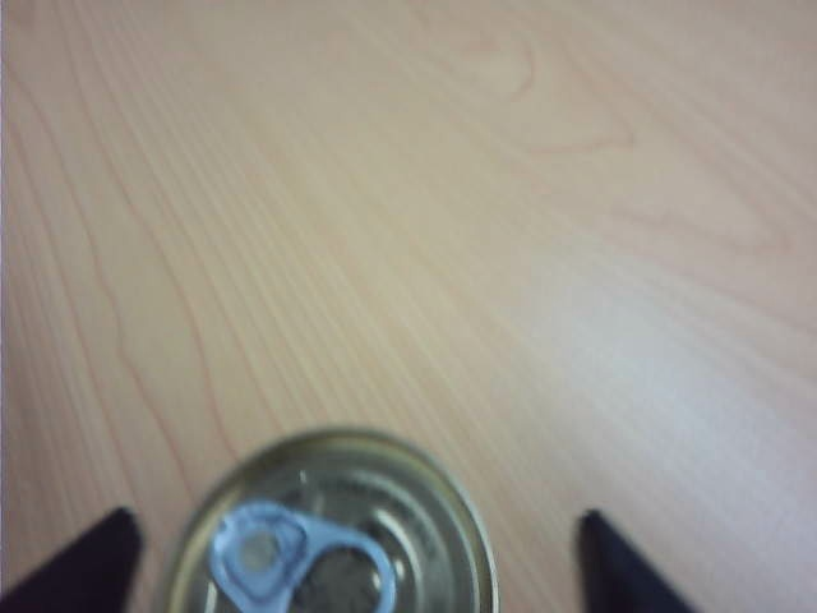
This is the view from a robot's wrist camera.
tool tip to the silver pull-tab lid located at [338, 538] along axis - 2.4 cm
